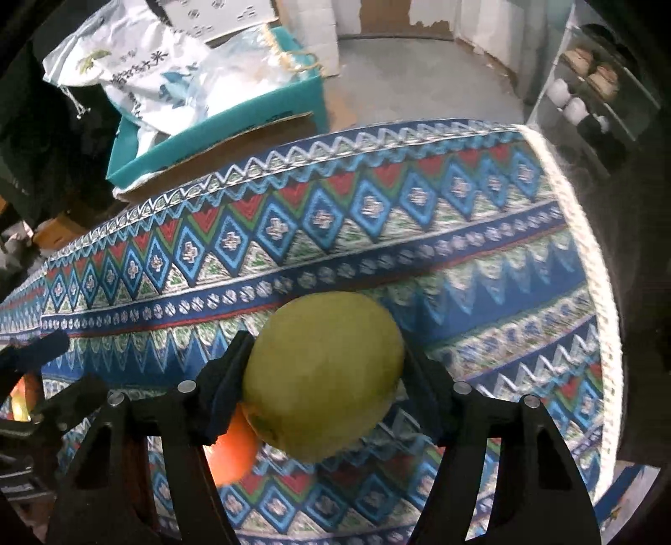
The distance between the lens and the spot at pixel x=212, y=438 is 6 centimeters.
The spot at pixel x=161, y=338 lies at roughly 18 centimeters from the camera.
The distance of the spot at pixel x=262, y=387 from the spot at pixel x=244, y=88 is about 38 centimeters.
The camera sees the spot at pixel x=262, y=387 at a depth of 8 centimeters.
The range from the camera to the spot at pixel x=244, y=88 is 29 centimeters.
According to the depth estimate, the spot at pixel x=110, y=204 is 57 centimeters from the camera.
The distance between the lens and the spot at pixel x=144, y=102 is 27 centimeters.
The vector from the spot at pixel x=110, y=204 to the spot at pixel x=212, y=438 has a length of 85 centimeters.
